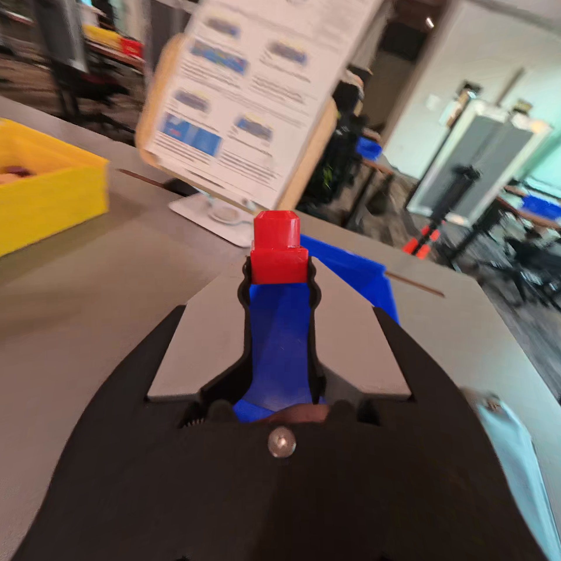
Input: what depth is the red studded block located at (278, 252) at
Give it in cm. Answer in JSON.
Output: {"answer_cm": 12.6}
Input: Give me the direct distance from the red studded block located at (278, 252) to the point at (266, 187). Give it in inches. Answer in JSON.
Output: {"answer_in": 13.1}
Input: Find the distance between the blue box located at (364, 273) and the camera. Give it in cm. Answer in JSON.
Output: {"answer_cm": 43.1}
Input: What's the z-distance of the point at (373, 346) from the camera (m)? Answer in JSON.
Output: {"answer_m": 0.077}
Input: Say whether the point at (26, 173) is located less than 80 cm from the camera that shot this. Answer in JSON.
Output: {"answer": true}
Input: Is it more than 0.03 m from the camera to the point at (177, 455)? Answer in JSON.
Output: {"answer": true}
